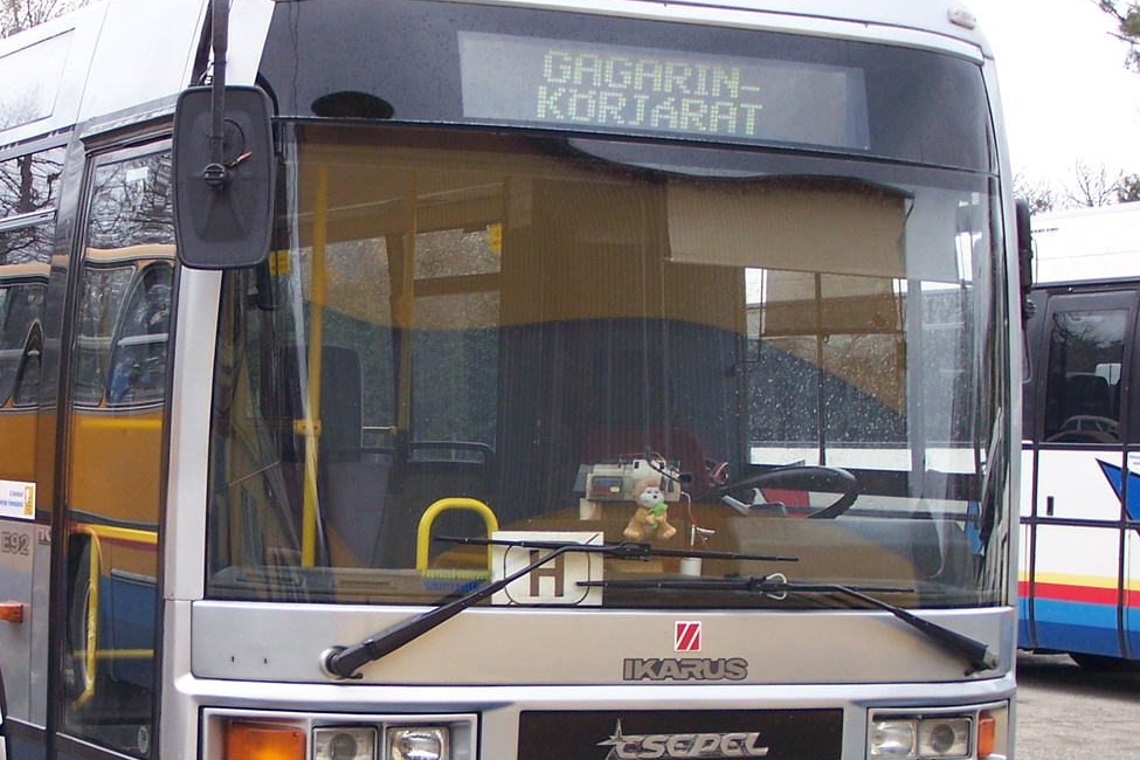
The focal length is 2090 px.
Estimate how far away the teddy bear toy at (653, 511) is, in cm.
553.9
